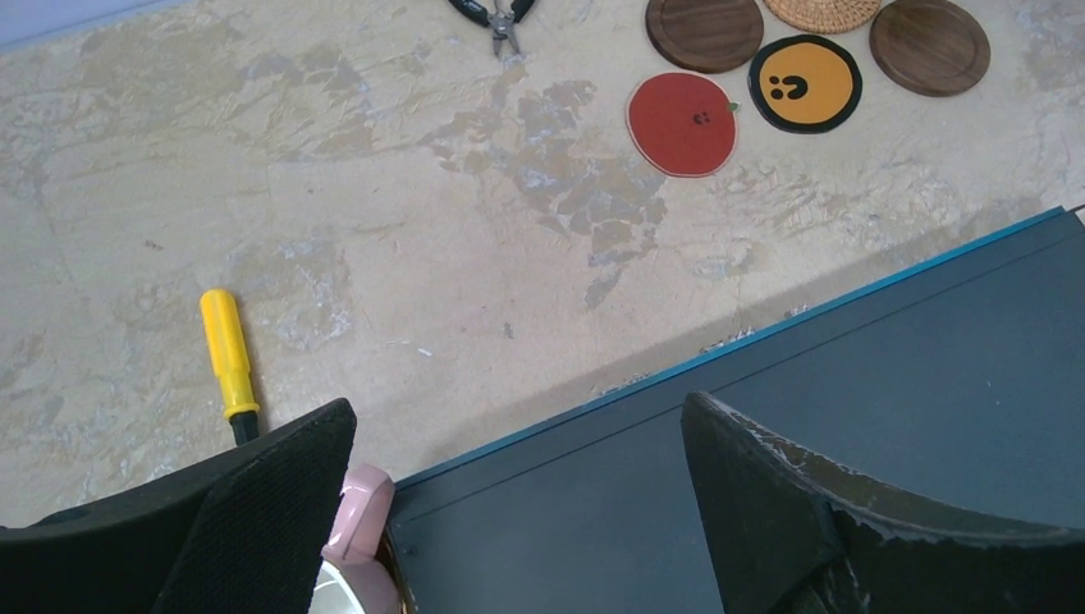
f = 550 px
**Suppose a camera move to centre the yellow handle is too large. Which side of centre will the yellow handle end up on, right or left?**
Right.

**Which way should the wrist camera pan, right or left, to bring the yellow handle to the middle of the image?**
Left.

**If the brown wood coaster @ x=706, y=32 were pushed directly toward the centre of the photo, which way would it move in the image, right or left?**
Left.

